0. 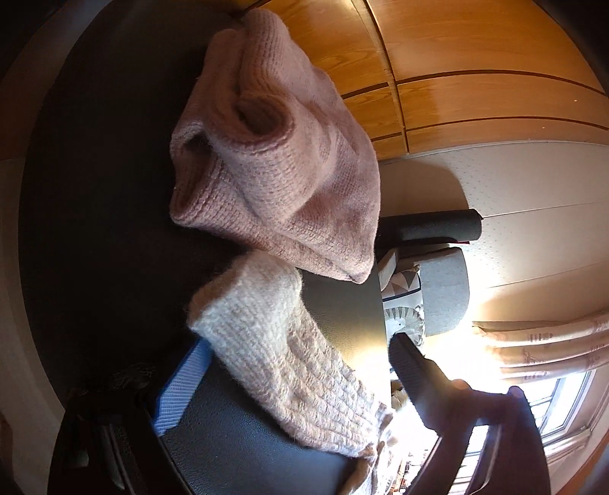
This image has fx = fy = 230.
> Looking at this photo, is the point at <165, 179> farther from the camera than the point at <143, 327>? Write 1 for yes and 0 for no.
1
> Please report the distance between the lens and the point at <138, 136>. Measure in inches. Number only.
3.8
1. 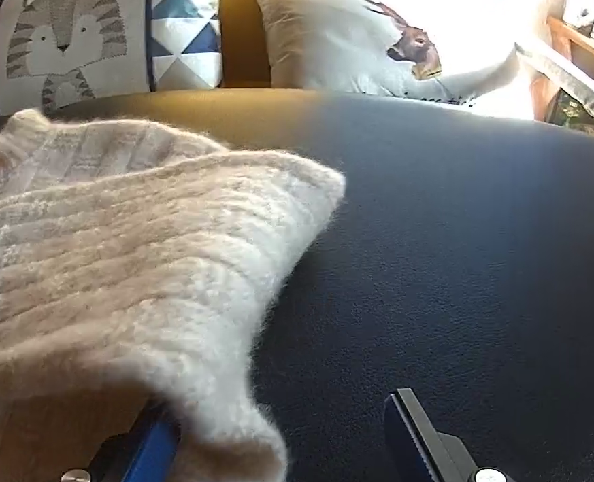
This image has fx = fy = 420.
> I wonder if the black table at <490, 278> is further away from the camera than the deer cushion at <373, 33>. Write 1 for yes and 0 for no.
0
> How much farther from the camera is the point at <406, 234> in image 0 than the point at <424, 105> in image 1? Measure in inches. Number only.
25.2
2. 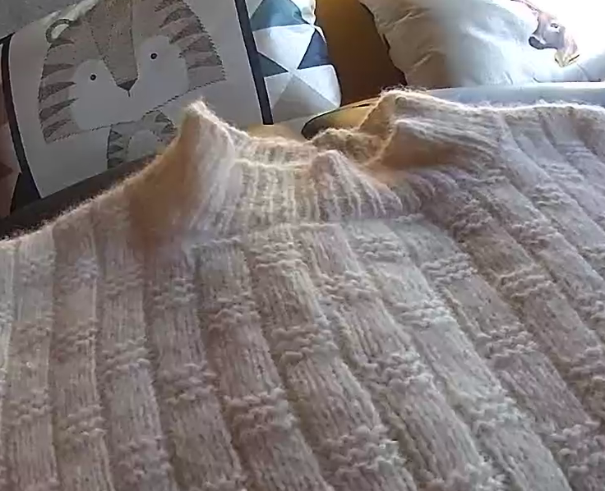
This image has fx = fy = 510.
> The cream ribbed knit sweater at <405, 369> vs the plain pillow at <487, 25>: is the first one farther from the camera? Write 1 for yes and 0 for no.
0
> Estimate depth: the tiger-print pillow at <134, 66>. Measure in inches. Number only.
24.6
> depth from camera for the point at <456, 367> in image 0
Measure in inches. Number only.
36.9
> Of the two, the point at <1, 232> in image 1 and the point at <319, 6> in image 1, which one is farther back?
point at <319, 6> in image 1
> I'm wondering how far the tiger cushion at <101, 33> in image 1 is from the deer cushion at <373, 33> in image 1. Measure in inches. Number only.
18.3
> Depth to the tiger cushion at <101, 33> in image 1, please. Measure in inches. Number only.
24.1
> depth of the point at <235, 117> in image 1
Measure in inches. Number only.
11.9
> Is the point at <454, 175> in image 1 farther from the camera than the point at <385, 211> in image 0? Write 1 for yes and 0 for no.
0
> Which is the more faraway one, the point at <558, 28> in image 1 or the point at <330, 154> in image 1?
point at <558, 28> in image 1
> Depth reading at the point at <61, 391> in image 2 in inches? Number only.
5.9
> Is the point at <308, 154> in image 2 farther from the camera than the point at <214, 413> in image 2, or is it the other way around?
point at <308, 154> in image 2
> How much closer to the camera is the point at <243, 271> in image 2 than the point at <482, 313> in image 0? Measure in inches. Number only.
34.2
